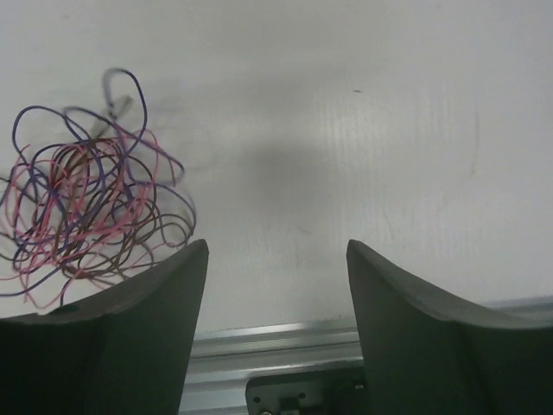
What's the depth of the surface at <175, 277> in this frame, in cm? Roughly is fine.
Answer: Approximately 10 centimeters.
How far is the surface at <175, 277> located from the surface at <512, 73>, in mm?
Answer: 276 millimeters or so.
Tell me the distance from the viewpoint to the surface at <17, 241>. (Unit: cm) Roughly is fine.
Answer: Depth: 28 centimeters.
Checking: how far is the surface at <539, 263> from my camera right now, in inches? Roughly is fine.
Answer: Around 11 inches.
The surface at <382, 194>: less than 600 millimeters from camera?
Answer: yes
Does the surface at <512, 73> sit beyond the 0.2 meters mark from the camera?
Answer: yes
